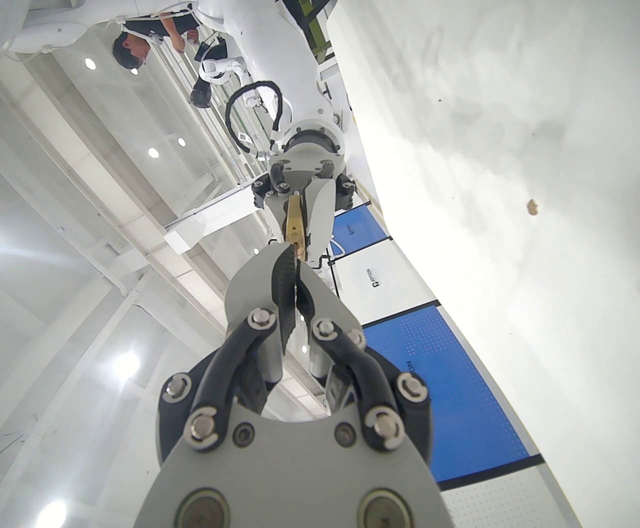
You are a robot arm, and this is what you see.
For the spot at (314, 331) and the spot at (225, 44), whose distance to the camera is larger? the spot at (225, 44)
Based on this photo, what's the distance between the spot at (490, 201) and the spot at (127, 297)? 427.0 centimeters
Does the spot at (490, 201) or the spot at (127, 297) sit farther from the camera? the spot at (127, 297)
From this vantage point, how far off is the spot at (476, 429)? 162.6 centimeters
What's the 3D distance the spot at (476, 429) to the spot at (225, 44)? 364.4 centimeters
